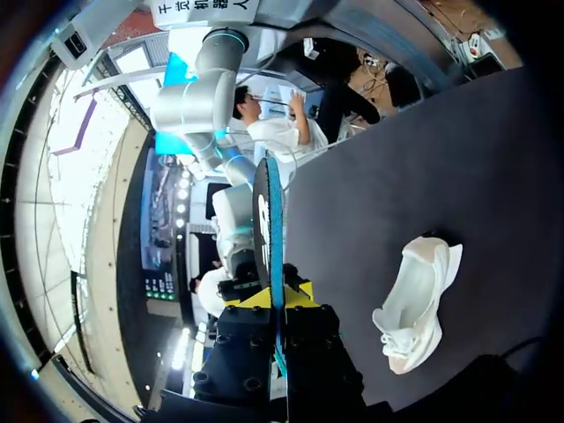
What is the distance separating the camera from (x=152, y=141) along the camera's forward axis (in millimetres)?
4852

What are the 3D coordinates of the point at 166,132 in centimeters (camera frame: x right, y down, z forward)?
(-25.3, -18.4, 32.7)

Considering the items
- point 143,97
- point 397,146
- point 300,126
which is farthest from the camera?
point 143,97

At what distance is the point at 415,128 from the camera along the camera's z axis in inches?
11.61

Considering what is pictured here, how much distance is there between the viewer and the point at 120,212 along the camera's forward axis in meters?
3.953

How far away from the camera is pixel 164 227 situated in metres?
5.124

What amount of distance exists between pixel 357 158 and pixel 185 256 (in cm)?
598.3

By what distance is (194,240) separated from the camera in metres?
5.540

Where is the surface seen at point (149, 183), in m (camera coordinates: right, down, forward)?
(-4.254, -1.042, 4.921)

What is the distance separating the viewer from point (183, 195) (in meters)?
5.324

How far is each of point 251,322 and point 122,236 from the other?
605.5cm

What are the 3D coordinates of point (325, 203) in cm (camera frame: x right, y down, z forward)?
(17.1, -4.8, 68.8)

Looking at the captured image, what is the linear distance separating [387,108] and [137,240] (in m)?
6.654

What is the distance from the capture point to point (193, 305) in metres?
5.138

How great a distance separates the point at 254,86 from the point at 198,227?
469.9 cm

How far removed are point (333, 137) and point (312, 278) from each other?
3.147 feet

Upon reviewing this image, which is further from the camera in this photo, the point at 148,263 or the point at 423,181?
the point at 148,263

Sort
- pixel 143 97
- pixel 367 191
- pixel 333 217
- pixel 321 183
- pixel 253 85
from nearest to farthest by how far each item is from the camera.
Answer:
pixel 367 191
pixel 333 217
pixel 321 183
pixel 253 85
pixel 143 97

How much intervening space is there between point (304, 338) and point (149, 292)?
682.0 centimetres

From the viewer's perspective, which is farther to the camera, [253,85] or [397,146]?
[253,85]

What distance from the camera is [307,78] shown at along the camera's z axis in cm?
102.5

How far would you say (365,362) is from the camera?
36.1cm

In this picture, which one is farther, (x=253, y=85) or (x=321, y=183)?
(x=253, y=85)
